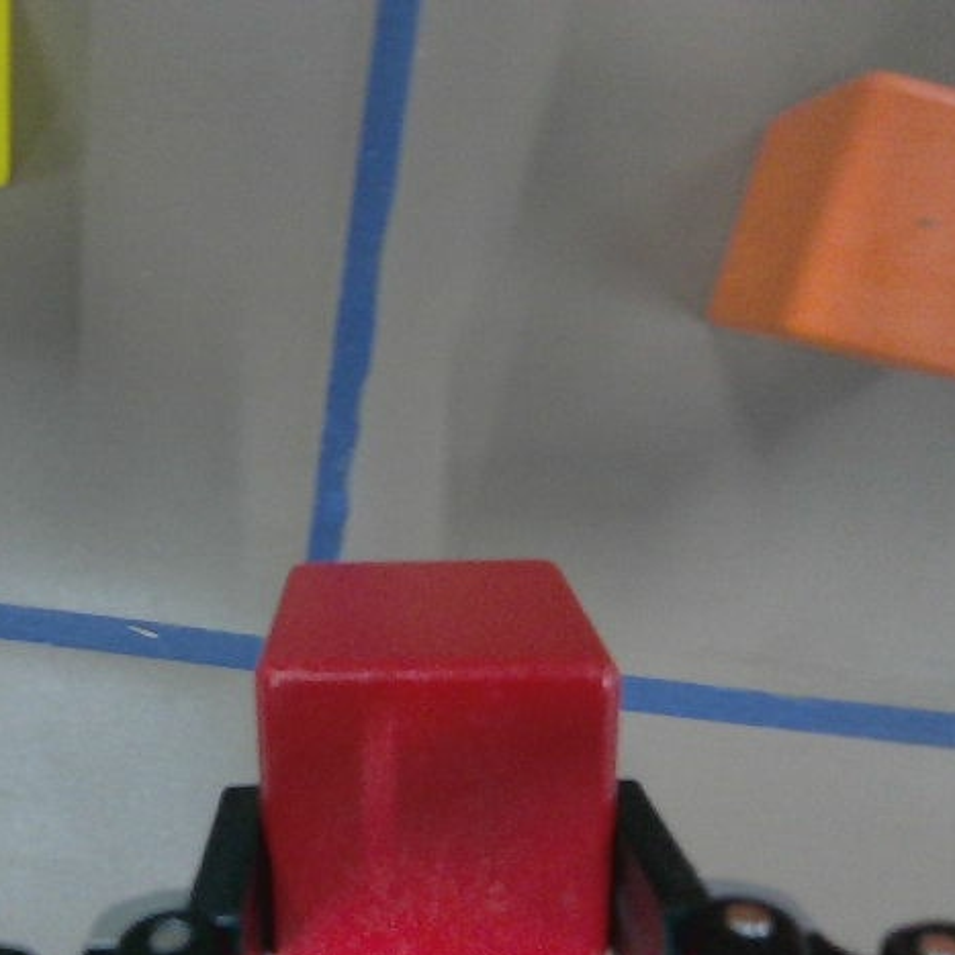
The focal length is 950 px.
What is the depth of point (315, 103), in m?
0.22
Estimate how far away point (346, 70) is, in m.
0.21
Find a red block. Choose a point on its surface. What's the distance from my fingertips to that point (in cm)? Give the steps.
Where the fingertips would meet: at (430, 840), depth: about 16.0 cm
Red block: at (438, 696), depth: about 12.5 cm
Forward = object depth - fingertip depth = 12.5 - 16.0 = -3.5 cm
Right of the fingertips: about -0.1 cm
Down from the fingertips: about -3.2 cm
Straight-line distance = sqrt(forward^2 + right^2 + down^2) = sqrt((-3.5)^2 + (-0.1)^2 + (-3.2)^2) = 4.7 cm
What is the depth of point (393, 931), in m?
0.13
